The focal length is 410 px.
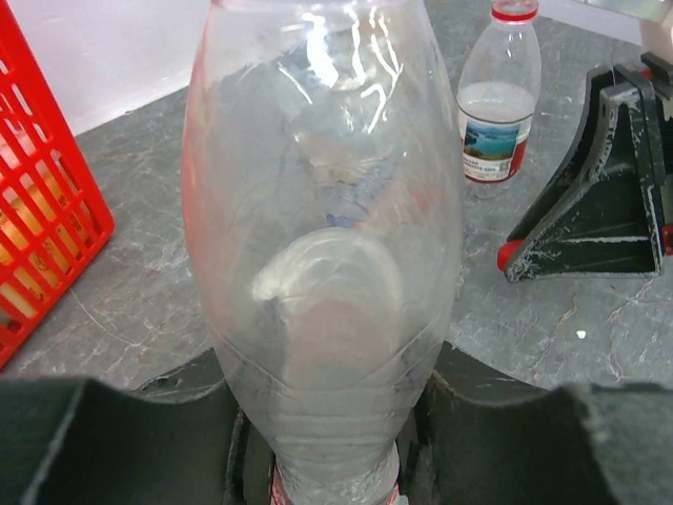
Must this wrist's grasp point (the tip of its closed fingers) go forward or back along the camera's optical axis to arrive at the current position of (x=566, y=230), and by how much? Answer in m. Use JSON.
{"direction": "forward", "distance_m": 0.081}

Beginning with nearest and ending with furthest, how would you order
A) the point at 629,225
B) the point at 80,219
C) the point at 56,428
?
the point at 56,428
the point at 629,225
the point at 80,219

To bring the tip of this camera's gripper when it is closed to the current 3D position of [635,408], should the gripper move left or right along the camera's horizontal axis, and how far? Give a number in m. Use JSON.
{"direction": "right", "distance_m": 0.026}

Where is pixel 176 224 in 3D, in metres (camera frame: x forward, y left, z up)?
(0.398, 0.161, 0.028)

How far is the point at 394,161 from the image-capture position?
0.076m

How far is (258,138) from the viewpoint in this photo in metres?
0.074

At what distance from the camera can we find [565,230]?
23.0 cm

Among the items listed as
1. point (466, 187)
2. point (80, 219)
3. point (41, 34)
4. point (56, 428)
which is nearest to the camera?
point (56, 428)

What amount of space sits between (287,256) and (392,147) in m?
0.027

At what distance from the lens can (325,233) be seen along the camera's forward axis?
73 mm

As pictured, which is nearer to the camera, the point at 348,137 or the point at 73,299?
the point at 348,137

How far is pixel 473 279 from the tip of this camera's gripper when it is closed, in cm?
22.0

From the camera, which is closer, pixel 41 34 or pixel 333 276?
pixel 333 276

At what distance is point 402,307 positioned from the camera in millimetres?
76

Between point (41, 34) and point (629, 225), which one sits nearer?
point (629, 225)

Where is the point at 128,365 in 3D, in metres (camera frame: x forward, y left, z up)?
(0.309, 0.162, -0.085)

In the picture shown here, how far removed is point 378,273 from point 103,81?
59.0 cm

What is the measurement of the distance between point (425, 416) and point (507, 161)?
0.327 metres

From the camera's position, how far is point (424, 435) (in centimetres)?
7.9

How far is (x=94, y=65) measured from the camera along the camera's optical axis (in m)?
0.505

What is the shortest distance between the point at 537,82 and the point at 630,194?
15.1 cm

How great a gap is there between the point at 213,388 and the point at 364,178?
46mm

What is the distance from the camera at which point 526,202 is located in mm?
390

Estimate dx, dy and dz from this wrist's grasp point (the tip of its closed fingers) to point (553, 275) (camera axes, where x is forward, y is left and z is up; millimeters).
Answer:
(100, -130, 7)

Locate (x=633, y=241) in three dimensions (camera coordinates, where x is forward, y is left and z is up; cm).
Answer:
(22.0, -15.7, 0.7)

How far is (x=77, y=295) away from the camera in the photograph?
1.156 ft

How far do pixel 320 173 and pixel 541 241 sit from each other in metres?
0.206
